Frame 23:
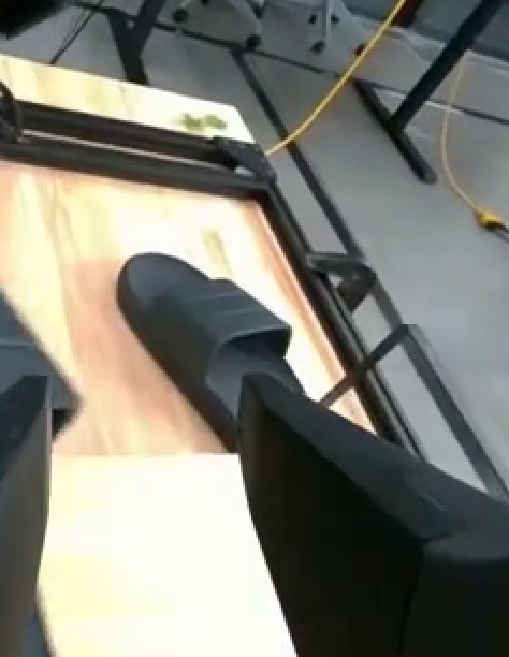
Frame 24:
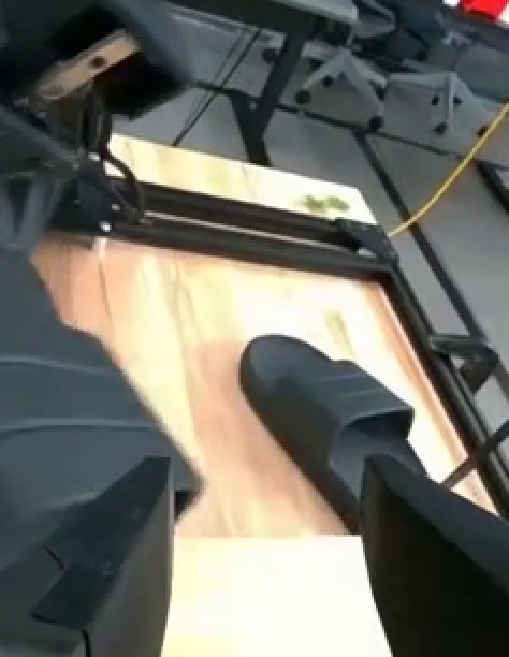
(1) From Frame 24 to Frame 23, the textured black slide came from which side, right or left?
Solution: right
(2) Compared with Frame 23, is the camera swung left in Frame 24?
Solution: yes
